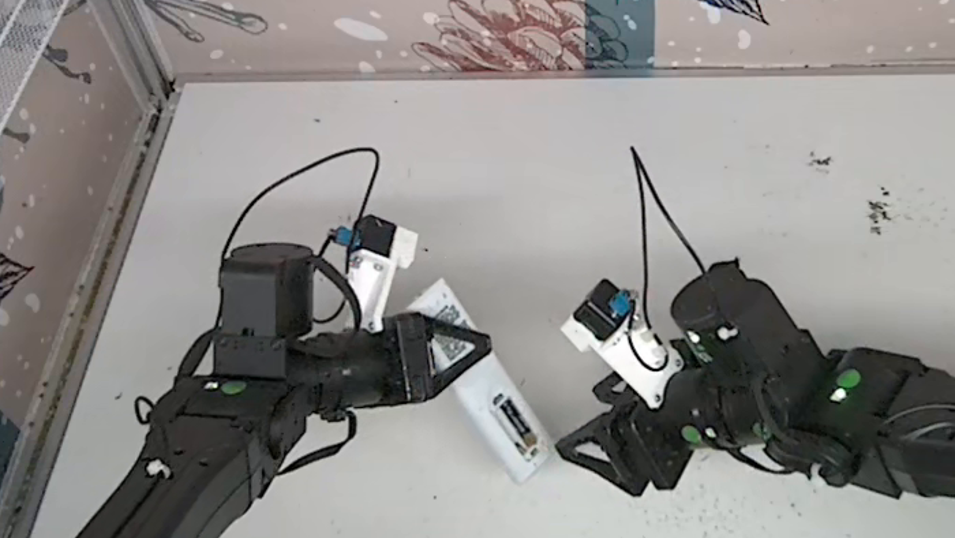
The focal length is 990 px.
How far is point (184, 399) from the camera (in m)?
0.628
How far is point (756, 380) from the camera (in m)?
0.637
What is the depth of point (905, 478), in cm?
58.9
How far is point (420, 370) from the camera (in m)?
0.763
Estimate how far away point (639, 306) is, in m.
0.722
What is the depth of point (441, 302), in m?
0.816
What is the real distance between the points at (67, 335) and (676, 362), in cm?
72.0
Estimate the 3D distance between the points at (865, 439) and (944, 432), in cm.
4.5
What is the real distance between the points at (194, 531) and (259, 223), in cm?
20.7
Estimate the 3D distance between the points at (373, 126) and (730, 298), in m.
0.668
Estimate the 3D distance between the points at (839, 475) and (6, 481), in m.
0.819
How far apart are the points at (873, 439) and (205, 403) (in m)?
0.412
